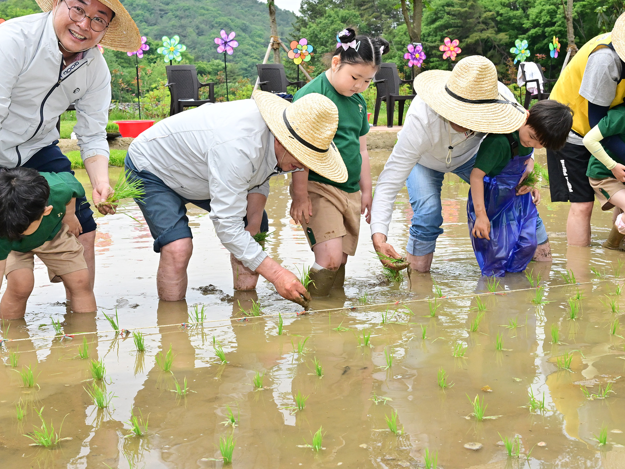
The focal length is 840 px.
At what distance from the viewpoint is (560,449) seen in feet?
8.83

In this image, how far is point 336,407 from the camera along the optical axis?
3.09m

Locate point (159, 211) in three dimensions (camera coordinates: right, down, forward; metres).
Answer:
(-0.85, -0.13, 4.67)

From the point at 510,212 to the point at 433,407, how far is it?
7.79 feet

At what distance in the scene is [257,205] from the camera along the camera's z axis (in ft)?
16.1

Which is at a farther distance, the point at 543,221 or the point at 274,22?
the point at 274,22

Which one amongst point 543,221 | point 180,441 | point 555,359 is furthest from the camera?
point 543,221

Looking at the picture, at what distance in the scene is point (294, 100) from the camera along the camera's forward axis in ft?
14.5

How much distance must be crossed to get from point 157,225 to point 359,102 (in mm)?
1407

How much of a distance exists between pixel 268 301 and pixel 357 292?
54 cm

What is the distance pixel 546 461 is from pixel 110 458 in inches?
53.6

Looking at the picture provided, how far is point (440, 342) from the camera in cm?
388

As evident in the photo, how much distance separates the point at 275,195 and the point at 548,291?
15.3ft

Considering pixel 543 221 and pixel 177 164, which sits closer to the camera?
pixel 177 164

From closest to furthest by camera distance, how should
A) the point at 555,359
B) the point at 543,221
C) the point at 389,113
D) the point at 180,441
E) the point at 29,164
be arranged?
the point at 180,441
the point at 555,359
the point at 29,164
the point at 543,221
the point at 389,113

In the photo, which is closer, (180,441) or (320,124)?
(180,441)

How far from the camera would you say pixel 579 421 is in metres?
2.90

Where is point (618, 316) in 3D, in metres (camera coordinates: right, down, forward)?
(1.52, 0.41, 4.21)

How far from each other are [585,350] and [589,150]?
2.11m

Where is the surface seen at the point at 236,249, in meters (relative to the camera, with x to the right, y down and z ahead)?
(-0.38, 0.08, 4.23)

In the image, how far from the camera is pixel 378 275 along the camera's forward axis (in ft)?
17.7

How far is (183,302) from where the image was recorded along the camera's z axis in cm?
476

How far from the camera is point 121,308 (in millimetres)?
4693
